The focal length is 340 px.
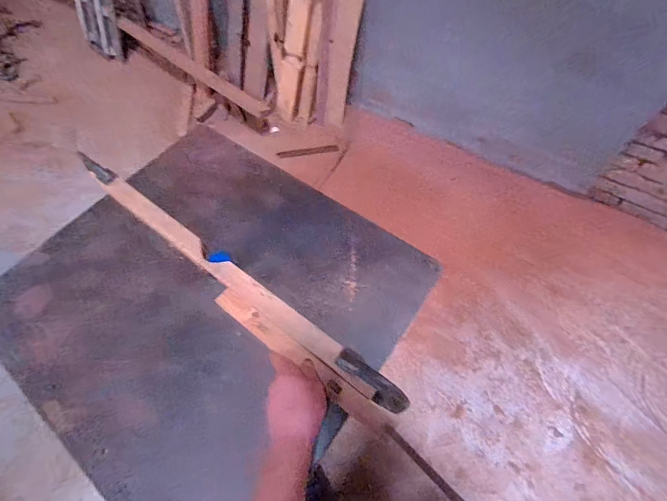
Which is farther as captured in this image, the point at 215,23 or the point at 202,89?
the point at 202,89

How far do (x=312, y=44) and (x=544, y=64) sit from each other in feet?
3.141

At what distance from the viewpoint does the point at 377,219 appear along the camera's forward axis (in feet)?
6.131

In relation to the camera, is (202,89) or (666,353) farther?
(202,89)

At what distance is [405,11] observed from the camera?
137.6 centimetres

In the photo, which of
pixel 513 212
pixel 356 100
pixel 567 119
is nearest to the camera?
pixel 567 119

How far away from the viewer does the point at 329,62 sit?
159.2 centimetres

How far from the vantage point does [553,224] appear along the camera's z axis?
150.6cm

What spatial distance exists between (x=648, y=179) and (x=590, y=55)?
1.861 feet

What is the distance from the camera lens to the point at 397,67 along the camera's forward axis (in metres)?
1.554

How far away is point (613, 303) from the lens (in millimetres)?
1335

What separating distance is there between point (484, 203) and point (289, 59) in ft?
3.733

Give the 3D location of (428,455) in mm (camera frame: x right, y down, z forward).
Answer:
(311, 672, 1115)

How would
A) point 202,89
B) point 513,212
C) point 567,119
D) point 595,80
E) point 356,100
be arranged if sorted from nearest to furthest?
point 595,80
point 567,119
point 513,212
point 356,100
point 202,89

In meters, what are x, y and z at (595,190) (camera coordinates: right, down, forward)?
(1.133, -0.259, 1.470)

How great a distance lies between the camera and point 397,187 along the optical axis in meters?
1.792

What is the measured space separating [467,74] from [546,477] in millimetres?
1536

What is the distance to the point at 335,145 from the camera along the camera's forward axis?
5.850 ft

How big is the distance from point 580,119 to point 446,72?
1.846 ft

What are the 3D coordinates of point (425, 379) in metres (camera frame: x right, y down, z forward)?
(0.336, 0.470, 1.240)

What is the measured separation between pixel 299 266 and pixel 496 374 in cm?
101.2

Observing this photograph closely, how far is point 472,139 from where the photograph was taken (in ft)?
5.476

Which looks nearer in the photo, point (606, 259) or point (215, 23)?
point (606, 259)
